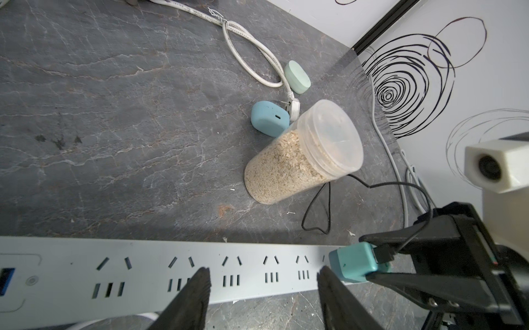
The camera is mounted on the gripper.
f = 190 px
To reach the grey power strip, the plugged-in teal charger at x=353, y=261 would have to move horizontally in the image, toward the left.
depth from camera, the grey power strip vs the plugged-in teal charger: closer
